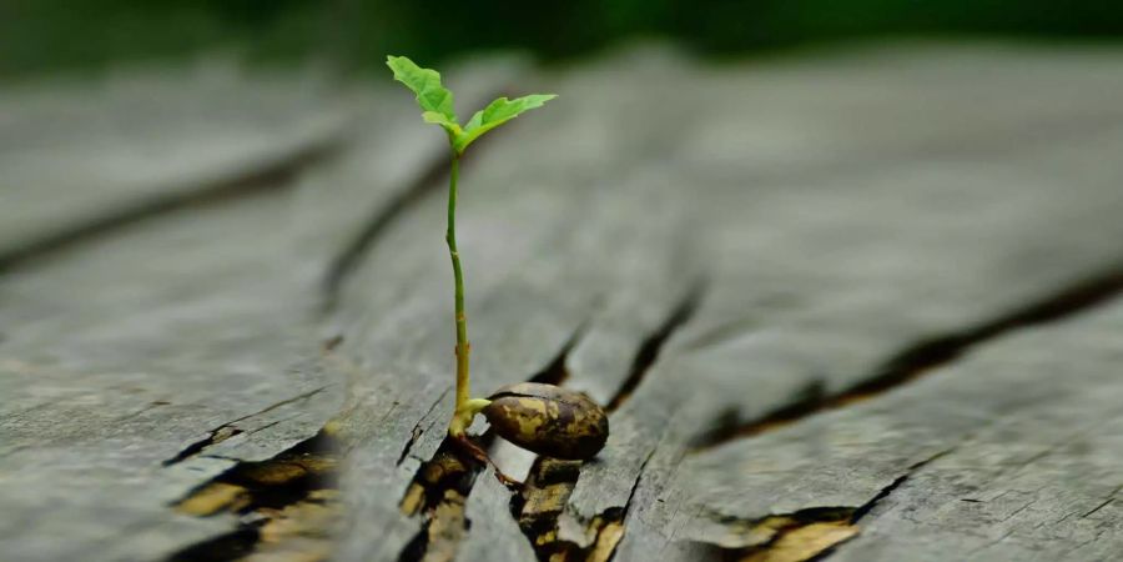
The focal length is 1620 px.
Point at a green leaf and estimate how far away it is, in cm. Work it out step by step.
Location: (497, 116)
Edges: (453, 140), (553, 94)
Size in pixels = sqrt((553 - 453)^2 + (140 - 94)^2) = 110 px
Physical size ≈ 2.1 cm
Distance from the camera = focal length * physical size / size in pixels = 1620 * 2.1 / 110 = 30.9 cm
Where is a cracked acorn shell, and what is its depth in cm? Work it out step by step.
Location: (548, 420)
Edges: (488, 405), (607, 436)
Size in pixels = sqrt((607 - 488)^2 + (436 - 405)^2) = 123 px
Physical size ≈ 2.4 cm
Distance from the camera = focal length * physical size / size in pixels = 1620 * 2.4 / 123 = 31.6 cm
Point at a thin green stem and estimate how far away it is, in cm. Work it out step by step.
Location: (459, 314)
Edges: (454, 151), (462, 433)
Size in pixels = sqrt((462 - 454)^2 + (433 - 151)^2) = 282 px
Physical size ≈ 5.5 cm
Distance from the camera = focal length * physical size / size in pixels = 1620 * 5.5 / 282 = 31.6 cm
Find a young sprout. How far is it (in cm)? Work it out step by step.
Location: (524, 401)
Edges: (434, 71), (539, 453)
Size in pixels = sqrt((539 - 434)^2 + (453 - 71)^2) = 396 px
Physical size ≈ 7.7 cm
Distance from the camera = focal length * physical size / size in pixels = 1620 * 7.7 / 396 = 31.5 cm
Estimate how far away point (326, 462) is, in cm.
30.0
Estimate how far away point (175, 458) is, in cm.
29.5
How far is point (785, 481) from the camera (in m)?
0.326
